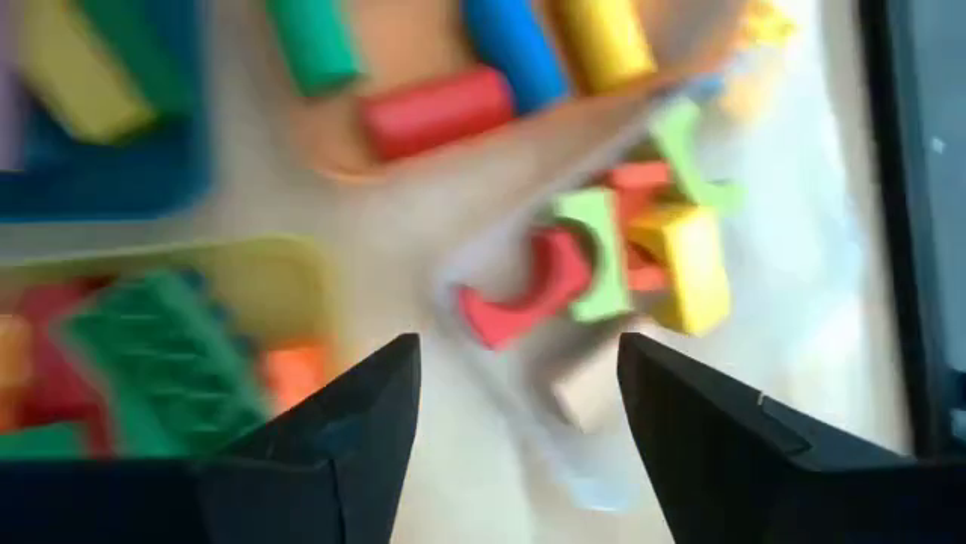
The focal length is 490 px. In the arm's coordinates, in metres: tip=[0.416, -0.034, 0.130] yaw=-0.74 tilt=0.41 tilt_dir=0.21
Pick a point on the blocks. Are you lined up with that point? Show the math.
Blocks: at (606, 259)
Where the gripper would land: (438, 304)
Error right in the picture ~ 0.080 m
Error up in the picture ~ 0.023 m
Picture right, in the arm's axes = (cos(yaw), sin(yaw)) = (cos(-0.74), sin(-0.74)) = (0.738, -0.674)
Picture up, in the arm's axes = (-sin(yaw), cos(yaw)) = (0.674, 0.738)
Move = error right * picture right + error up * picture up = 0.080 * (0.738, -0.674) + 0.023 * (0.674, 0.738) = (0.075, -0.037) m
Goal = tip + move = (0.416, -0.034) + (0.075, -0.037) = (0.491, -0.071) m
Length of the move = sqrt(0.075**2 + (-0.037)**2) = 0.084 m
Lined up (within 0.02 m)? 0.084 >= 0.02, so no
